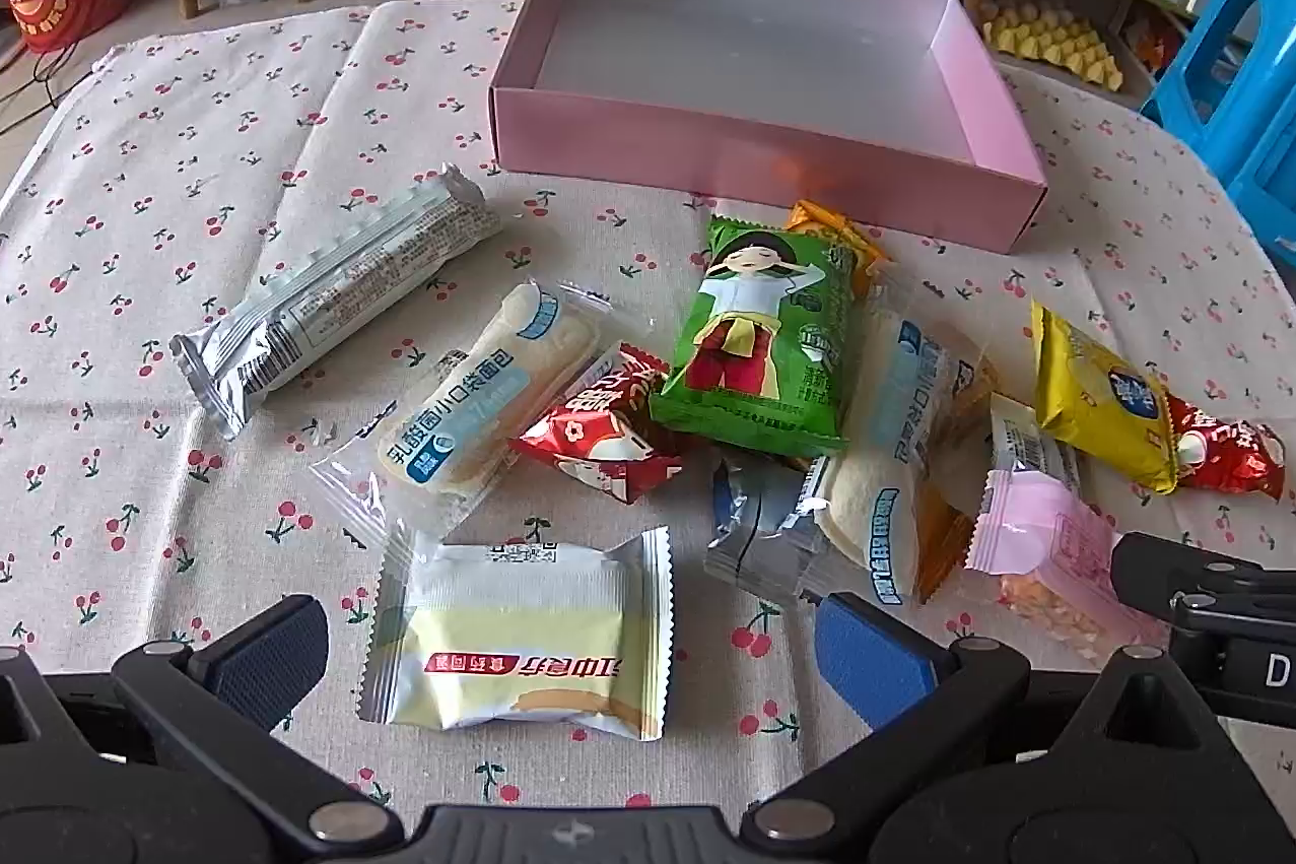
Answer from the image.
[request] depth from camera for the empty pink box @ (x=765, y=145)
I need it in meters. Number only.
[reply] 0.298
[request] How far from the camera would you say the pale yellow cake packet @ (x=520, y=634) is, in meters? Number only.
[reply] 0.209
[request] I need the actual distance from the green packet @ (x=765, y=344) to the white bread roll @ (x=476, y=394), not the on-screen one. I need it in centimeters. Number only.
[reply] 9.4
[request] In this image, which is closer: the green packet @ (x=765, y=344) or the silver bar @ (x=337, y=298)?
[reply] green packet
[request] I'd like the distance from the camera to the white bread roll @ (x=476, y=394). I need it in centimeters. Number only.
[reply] 24.3
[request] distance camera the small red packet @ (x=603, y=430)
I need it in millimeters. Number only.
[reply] 217
